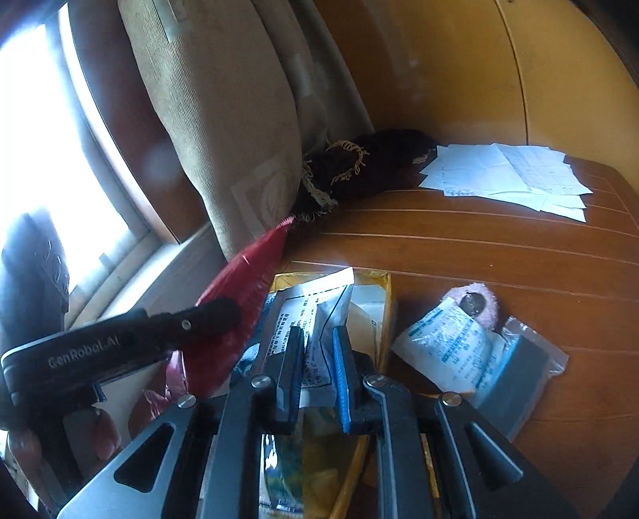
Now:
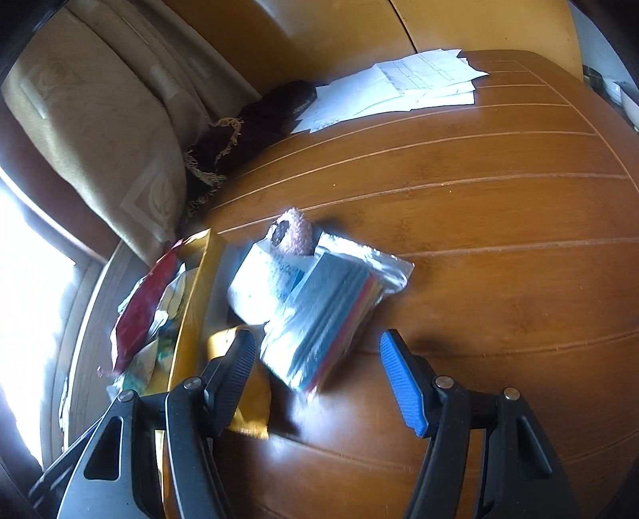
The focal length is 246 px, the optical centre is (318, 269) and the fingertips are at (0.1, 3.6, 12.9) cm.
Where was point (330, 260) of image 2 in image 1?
[527, 343]
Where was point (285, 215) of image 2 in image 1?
[476, 288]
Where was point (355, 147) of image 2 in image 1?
[498, 232]
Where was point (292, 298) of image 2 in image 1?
[494, 371]
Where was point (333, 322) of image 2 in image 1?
[532, 398]
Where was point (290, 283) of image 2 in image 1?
[487, 356]
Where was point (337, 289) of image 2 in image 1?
[535, 371]
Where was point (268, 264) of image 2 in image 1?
[477, 334]
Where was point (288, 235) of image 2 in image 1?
[487, 310]
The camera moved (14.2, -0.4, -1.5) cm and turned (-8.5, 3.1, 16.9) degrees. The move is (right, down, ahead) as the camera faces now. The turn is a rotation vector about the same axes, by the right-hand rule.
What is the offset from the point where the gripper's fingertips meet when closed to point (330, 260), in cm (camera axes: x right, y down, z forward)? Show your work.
Match in image 1: (527, 343)
Lens distortion: too large to triangulate
Estimated depth ≈ 15.0 cm
Right of the camera = (x - centre x) * depth / focal length = (330 - 318) * 15.0 / 246 = 0.7 cm
Down from the camera = (y - centre y) * depth / focal length = (260 - 269) * 15.0 / 246 = -0.5 cm
From the fingertips = (right, down, depth) - fingertips = (0.7, -0.5, 15.0) - (0.1, 3.6, 12.9) = (0.6, -4.1, 2.1) cm
Would closing now pinch that exact spot? no
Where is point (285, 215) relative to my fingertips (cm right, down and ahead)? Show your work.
Match in image 1: (476, 288)
Lens distortion: too large to triangulate
Estimated depth ≈ 19.0 cm
Right of the camera = (x - centre x) * depth / focal length = (285 - 318) * 19.0 / 246 = -2.5 cm
Down from the camera = (y - centre y) * depth / focal length = (215 - 269) * 19.0 / 246 = -4.2 cm
From the fingertips = (right, down, depth) - fingertips = (-2.5, -4.2, 19.0) - (0.1, 3.6, 12.9) = (-2.6, -7.8, 6.1) cm
Would closing now pinch that exact spot? no
